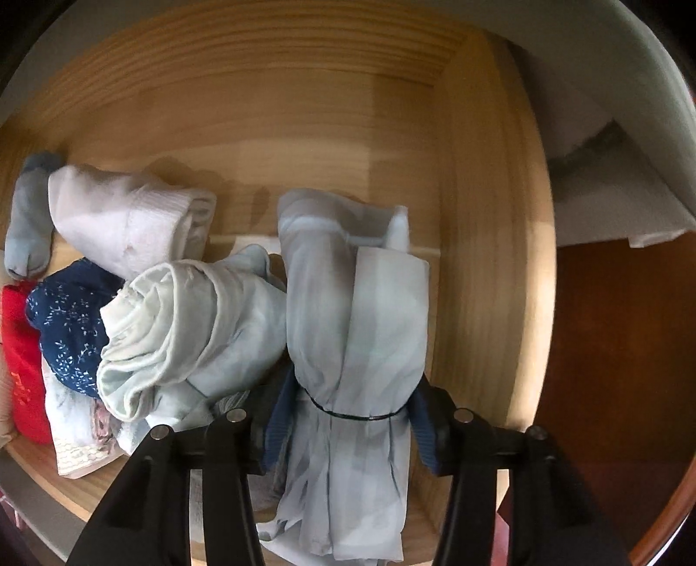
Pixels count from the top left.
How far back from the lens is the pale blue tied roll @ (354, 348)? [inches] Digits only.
3.4
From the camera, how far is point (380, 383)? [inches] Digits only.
3.4
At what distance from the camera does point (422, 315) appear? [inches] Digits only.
3.5
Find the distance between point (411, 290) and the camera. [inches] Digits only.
3.5
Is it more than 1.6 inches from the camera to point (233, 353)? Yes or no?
yes
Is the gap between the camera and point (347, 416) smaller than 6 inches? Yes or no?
yes
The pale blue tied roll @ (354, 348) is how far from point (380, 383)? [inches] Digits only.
0.6
